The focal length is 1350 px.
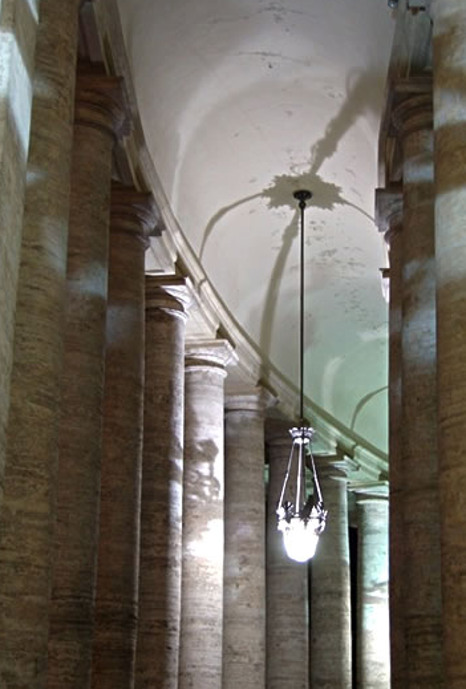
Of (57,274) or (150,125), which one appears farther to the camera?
(150,125)

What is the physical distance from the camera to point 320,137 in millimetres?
21249

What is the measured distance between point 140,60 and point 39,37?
5.96 meters

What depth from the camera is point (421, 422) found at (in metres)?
13.8

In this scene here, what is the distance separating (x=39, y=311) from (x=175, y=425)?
8.89 meters

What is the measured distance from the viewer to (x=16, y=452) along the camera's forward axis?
10.2 m

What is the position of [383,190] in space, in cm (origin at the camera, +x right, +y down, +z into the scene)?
(187, -192, 1685)

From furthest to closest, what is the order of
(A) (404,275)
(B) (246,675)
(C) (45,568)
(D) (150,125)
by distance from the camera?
1. (B) (246,675)
2. (D) (150,125)
3. (A) (404,275)
4. (C) (45,568)

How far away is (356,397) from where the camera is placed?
31.7 m

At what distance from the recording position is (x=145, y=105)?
60.3ft

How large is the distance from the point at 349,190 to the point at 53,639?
1226 centimetres

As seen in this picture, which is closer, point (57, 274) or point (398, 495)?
point (57, 274)

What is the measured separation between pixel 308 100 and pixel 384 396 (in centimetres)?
1321

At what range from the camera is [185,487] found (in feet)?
70.8

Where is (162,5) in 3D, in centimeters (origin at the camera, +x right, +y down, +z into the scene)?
(-88, -424, 1699)

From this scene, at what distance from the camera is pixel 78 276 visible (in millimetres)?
13538

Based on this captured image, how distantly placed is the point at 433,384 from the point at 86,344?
3.58 metres

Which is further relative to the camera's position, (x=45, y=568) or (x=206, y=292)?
(x=206, y=292)

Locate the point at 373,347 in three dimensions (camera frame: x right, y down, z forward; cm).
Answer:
(315, 6, 3017)

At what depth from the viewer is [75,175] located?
14.1m

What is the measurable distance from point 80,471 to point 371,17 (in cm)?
755

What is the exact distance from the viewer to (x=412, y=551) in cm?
1358

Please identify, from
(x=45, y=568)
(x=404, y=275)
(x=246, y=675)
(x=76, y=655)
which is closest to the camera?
(x=45, y=568)
